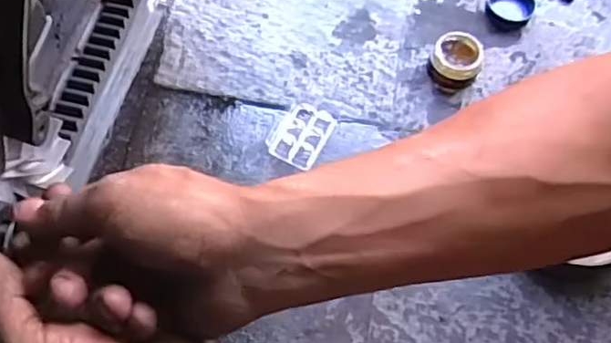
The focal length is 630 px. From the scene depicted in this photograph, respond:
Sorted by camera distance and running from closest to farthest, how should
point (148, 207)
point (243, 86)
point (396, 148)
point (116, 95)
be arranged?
point (148, 207) → point (396, 148) → point (116, 95) → point (243, 86)

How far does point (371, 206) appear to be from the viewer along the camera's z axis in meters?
0.291

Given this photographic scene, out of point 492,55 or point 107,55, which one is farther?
point 492,55

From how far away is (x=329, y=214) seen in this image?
0.288 metres

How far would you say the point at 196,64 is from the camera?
78.6 cm

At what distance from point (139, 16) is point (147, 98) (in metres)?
0.278

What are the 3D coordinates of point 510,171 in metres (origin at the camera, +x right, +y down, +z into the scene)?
(0.094, 0.000, 0.297)

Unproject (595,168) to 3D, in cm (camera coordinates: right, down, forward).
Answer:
(13.5, -0.1, 30.5)

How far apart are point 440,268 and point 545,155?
0.236ft

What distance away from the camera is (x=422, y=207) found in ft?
0.962

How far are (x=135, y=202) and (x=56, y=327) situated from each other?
0.228ft

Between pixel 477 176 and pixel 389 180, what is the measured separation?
40 mm

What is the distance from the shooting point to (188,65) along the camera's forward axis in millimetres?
783

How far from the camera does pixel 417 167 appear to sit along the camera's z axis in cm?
29.9

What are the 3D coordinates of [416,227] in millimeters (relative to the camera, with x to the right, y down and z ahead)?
(51, 26, 294)

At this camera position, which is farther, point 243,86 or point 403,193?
point 243,86

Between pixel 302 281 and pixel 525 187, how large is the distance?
0.368 ft

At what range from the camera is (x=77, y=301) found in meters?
0.283

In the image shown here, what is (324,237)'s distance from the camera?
287mm

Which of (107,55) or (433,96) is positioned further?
(433,96)

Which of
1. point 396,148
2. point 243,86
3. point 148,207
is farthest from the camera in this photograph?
point 243,86

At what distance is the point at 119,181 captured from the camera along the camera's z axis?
0.942 feet

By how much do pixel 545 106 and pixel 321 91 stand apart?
481mm
